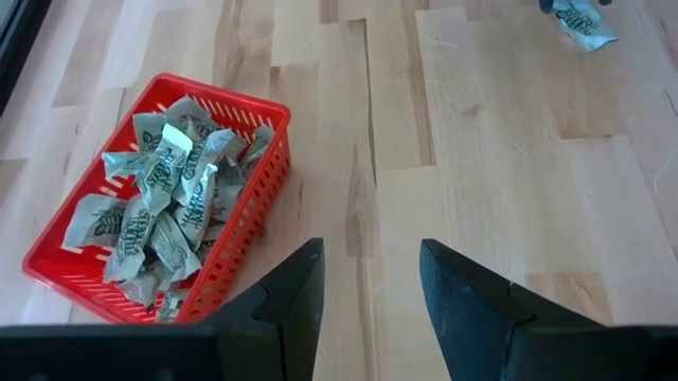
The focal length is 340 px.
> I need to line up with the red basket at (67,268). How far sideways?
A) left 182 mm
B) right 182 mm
A
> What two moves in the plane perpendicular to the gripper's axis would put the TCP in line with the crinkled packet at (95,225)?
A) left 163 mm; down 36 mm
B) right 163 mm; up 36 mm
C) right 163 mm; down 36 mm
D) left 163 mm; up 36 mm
A
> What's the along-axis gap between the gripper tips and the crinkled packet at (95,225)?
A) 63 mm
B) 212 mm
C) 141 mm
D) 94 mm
D
